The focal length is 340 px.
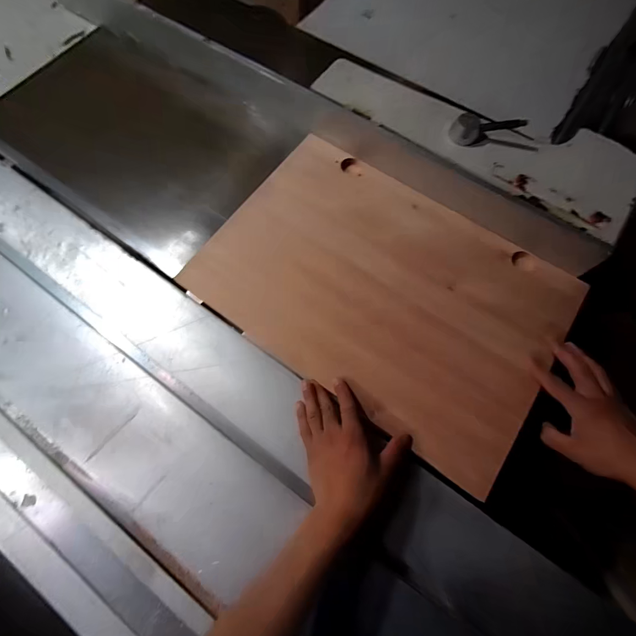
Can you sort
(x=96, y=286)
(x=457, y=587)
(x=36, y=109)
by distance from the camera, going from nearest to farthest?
(x=457, y=587), (x=96, y=286), (x=36, y=109)

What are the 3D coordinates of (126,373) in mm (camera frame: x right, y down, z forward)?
(-275, 80, 484)

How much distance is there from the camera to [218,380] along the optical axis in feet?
1.575

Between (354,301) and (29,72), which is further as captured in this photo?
(29,72)

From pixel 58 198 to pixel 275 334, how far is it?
47.2cm

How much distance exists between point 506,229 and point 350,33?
1.944 feet

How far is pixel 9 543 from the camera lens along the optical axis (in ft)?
1.334

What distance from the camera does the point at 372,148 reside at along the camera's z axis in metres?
0.596

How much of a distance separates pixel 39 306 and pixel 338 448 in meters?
0.494

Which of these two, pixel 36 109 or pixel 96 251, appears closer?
pixel 96 251

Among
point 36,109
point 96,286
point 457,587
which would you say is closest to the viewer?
point 457,587

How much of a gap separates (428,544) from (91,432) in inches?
18.45

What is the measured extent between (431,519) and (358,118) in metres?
0.627

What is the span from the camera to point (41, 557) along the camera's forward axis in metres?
0.404

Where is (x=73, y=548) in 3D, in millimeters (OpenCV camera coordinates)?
(-298, 281, 410)

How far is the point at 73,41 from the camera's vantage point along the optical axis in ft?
2.437

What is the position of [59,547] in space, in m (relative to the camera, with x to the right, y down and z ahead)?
(-0.316, 0.279, 0.410)

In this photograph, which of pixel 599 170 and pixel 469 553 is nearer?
pixel 469 553

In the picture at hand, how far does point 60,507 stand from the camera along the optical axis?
16.75 inches

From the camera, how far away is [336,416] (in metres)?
0.422

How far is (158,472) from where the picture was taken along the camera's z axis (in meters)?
0.440

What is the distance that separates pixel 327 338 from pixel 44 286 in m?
0.450

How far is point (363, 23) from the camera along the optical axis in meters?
0.757
